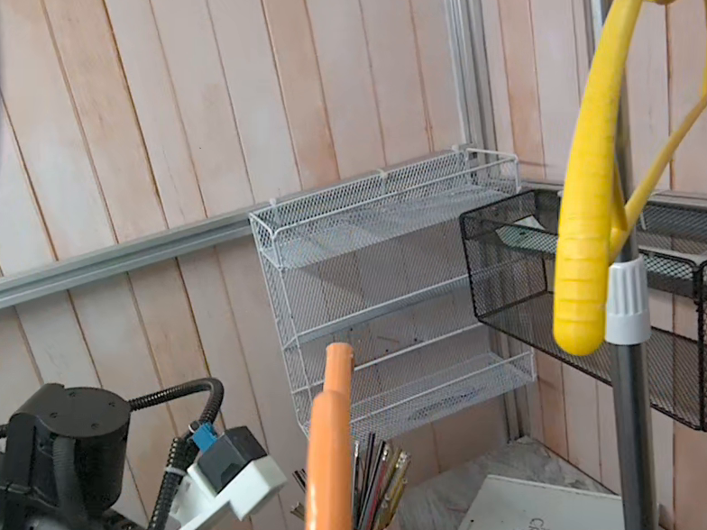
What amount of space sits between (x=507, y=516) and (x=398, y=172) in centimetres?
45.1

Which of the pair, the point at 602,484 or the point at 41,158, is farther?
the point at 602,484

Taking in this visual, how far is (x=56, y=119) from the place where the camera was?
28.21 inches

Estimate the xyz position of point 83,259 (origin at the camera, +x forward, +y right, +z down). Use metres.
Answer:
(0.728, -0.332, -0.005)

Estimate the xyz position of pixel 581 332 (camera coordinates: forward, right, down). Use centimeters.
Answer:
(19.3, 7.1, 2.0)

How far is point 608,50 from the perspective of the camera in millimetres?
227

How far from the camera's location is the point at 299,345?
31.20 inches

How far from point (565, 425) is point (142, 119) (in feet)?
2.349

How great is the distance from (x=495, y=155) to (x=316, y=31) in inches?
11.36

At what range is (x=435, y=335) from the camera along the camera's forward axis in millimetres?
841

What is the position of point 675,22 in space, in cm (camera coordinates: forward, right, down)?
(60.4, 30.3, -21.1)

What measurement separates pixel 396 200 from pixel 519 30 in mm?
250

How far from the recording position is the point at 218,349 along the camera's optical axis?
2.709 feet

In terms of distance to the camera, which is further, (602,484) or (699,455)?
(602,484)

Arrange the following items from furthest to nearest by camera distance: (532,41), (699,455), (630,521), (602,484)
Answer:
(602,484), (532,41), (699,455), (630,521)

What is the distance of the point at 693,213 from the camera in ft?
1.883

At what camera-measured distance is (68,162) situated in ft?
2.391

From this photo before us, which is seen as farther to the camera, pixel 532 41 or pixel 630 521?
pixel 532 41

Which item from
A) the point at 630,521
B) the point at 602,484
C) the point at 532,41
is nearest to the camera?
the point at 630,521

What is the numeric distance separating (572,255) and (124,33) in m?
0.683

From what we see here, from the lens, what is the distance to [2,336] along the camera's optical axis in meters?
0.727

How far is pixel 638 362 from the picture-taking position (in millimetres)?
394

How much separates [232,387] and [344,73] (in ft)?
1.412
